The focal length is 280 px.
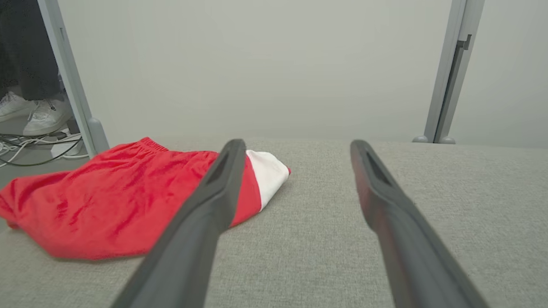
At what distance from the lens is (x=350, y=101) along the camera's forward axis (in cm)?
68.1

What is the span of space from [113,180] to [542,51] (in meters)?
0.847

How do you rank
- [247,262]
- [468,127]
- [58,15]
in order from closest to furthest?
[247,262]
[468,127]
[58,15]

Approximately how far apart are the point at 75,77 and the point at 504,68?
114.1cm

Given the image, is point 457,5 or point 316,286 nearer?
point 316,286

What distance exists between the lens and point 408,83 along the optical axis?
627 millimetres

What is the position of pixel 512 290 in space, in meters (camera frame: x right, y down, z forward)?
(0.184, 0.107, 0.195)

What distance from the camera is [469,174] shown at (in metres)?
0.325

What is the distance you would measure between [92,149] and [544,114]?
4.436 ft

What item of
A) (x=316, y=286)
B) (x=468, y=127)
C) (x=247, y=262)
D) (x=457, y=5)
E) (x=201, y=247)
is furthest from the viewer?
(x=468, y=127)

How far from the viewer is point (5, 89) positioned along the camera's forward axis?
57.65 inches

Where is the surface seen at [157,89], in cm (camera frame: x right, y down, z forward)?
(-32.0, -17.9, 78.4)

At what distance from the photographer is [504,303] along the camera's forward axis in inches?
7.41

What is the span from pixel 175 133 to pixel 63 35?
391 mm

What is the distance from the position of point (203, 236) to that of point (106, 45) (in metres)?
0.855

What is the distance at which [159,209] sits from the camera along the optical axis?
0.297 metres

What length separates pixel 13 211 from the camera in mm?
310

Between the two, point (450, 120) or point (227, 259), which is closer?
point (227, 259)

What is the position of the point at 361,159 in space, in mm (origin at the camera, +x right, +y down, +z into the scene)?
(29, 2, 88)

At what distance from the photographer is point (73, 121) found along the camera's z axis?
139.5 cm

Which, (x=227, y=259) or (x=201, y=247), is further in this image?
(x=227, y=259)

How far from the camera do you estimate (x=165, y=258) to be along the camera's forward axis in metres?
0.067

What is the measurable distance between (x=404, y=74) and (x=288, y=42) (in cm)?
29.2
